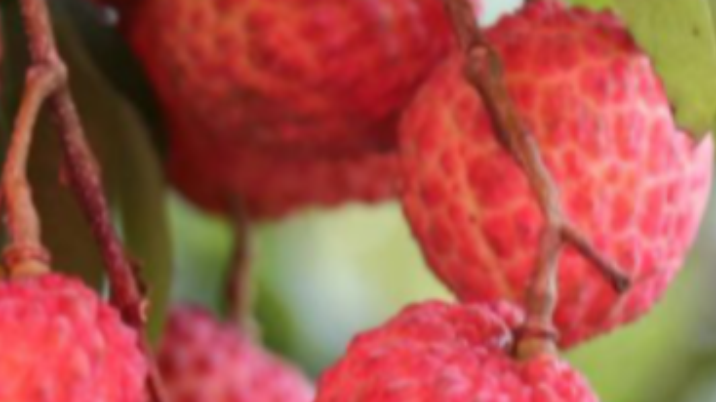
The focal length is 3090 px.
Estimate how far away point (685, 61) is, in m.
0.284
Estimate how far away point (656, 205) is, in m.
0.288
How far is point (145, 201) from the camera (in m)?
0.340
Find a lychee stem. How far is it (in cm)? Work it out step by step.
Location: (240, 266)
Opposite edges: (240, 200), (240, 326)
Apparent size = 326 - 200 = 126 px
True size ~ 1.5 cm
Depth = focal length * true size / apparent size = 3090 * 1.5 / 126 = 36.8 cm
